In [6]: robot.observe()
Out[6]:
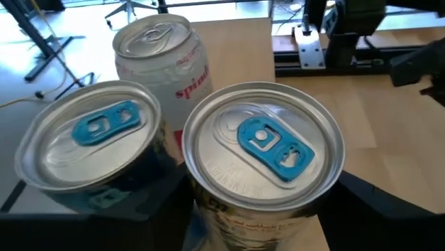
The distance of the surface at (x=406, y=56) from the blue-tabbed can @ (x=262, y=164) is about 20.3 centimeters.
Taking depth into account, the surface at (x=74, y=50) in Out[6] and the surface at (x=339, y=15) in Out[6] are 258.0 centimeters apart.
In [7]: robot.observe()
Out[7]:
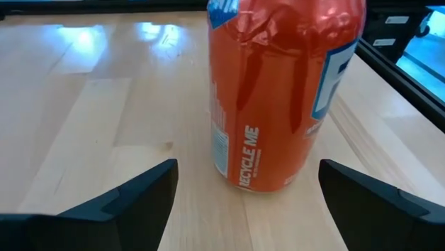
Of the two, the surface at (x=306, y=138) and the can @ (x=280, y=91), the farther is the surface at (x=306, y=138).
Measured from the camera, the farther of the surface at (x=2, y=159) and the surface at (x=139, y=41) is the surface at (x=139, y=41).
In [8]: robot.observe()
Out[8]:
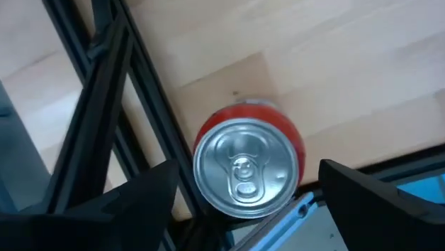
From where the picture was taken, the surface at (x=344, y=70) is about 21.6 centimeters away.
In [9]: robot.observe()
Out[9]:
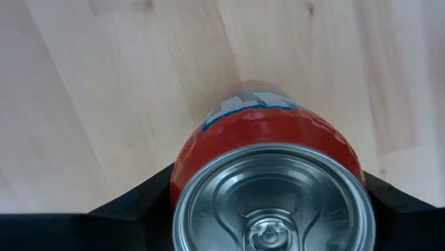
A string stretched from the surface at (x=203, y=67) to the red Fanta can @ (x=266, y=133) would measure 13.3 centimeters.
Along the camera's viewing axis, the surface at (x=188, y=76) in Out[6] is 14.8 centimeters out.
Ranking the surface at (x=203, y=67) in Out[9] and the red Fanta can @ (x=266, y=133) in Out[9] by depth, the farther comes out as the surface at (x=203, y=67) in Out[9].
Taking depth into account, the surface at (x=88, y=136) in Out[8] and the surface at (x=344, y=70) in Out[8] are 22.3 centimeters apart.
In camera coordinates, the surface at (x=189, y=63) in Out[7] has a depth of 27.2 centimeters.
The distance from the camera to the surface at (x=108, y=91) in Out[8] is 17.8 centimeters.
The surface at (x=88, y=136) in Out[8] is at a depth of 14.9 centimeters.
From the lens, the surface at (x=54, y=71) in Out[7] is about 25.5 centimeters away.
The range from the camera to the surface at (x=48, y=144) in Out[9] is 20.4 centimeters.
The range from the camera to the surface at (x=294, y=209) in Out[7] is 14.3 centimeters.
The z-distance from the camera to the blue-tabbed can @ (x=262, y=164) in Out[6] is 7.9 centimeters.
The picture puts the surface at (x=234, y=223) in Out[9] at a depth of 6.6 centimeters.
